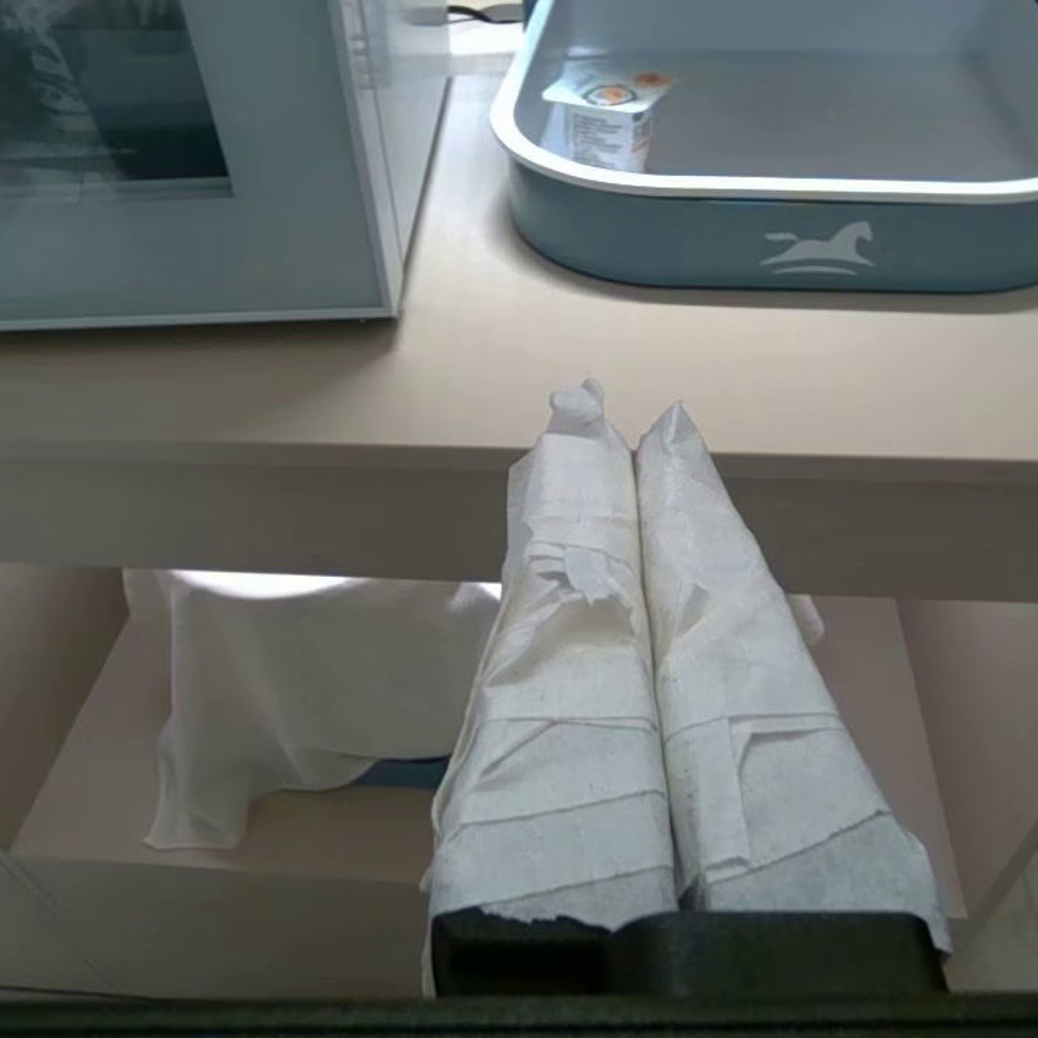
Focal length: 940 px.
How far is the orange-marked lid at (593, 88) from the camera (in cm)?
53.5
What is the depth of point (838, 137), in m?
0.612
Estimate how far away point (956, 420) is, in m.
0.412
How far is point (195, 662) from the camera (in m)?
0.731
